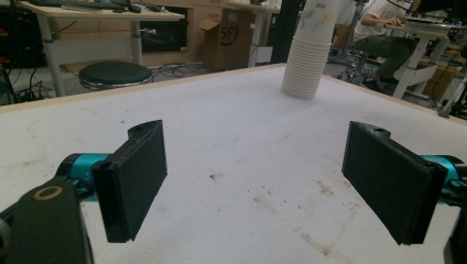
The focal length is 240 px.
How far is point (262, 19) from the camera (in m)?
2.294
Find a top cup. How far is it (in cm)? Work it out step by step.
Location: (315, 29)
Edge pixels: (301, 15), (334, 24)
Span in pixels = sqrt((334 - 301)**2 + (24 - 15)**2) = 34 px
Actual span ~ 5.9 cm
Depth = focal length * actual span / span in pixels = 240 * 5.9 / 34 = 41.6 cm
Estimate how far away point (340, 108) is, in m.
0.459
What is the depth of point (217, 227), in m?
0.191
